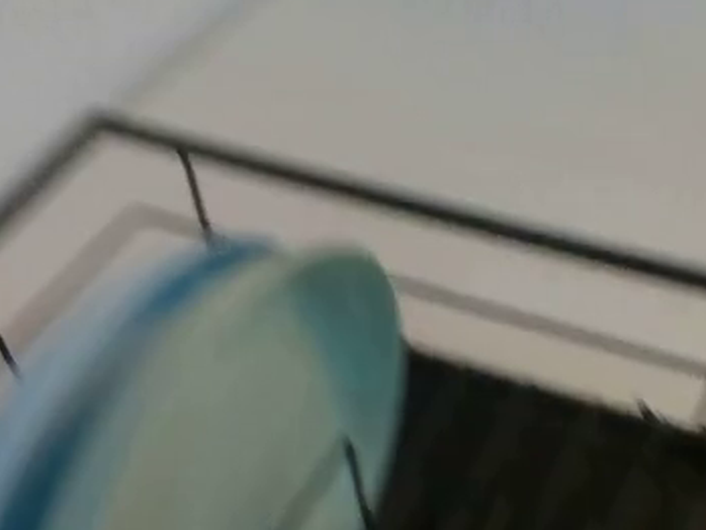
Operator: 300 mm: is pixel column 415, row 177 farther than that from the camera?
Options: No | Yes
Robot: Yes
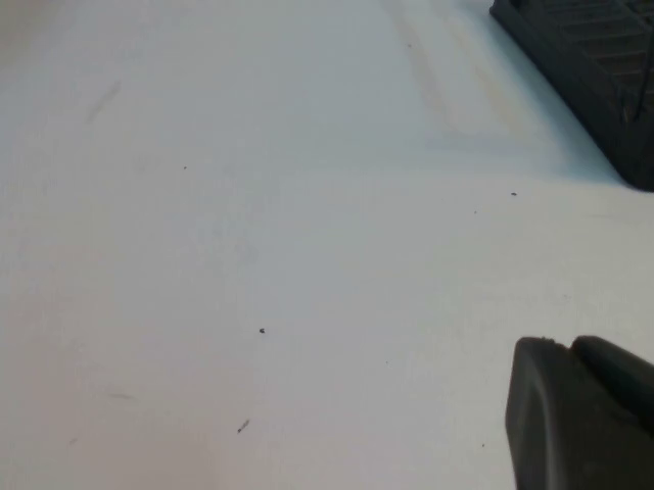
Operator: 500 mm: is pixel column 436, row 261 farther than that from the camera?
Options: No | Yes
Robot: No
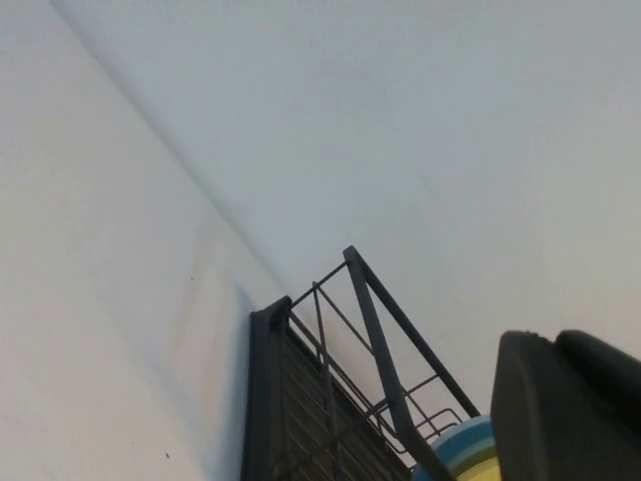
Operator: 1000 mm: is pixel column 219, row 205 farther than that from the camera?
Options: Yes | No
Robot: No
